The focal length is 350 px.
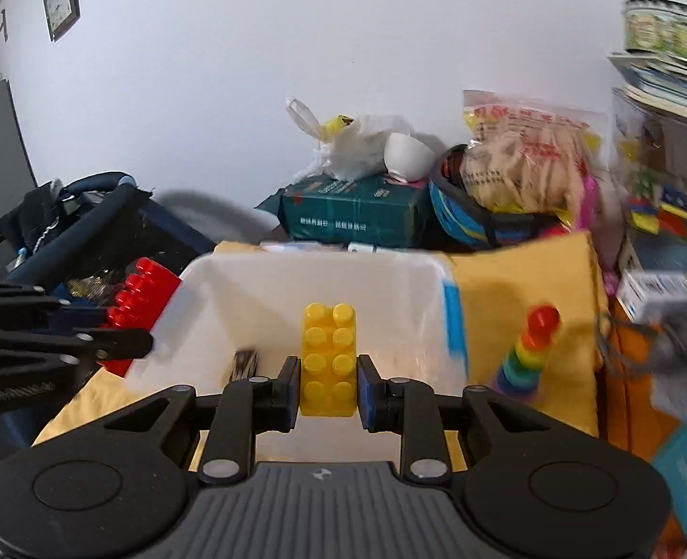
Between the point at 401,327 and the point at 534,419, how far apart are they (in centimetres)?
29.1

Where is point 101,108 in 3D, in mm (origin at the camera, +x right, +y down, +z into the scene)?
(-829, -598, 907)

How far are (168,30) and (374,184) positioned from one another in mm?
692

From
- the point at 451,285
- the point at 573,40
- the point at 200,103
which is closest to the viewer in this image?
the point at 451,285

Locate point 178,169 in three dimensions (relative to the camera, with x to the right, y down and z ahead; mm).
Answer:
(-493, -333, 946)

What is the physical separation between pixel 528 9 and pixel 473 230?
0.40 metres

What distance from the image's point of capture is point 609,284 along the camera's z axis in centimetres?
35.4

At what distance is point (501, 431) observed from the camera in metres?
0.07

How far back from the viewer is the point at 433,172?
53.8 centimetres

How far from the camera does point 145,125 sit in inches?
34.71

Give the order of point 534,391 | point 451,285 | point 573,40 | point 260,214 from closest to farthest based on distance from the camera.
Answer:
1. point 451,285
2. point 534,391
3. point 573,40
4. point 260,214

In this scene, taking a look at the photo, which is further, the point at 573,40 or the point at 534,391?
the point at 573,40

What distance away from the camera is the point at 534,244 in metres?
0.40

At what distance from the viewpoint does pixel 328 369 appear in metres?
0.12

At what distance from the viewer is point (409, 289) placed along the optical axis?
33.3 cm

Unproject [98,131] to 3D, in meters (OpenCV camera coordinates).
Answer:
(-0.894, -0.549, 0.988)

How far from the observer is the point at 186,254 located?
90.8 cm

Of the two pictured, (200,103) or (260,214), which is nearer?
(200,103)

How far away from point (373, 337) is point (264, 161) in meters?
0.61

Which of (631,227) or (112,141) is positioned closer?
(631,227)

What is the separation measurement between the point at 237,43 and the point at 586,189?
73.6 centimetres

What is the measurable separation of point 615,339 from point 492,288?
0.569 feet

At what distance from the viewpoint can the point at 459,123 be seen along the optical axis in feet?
1.92
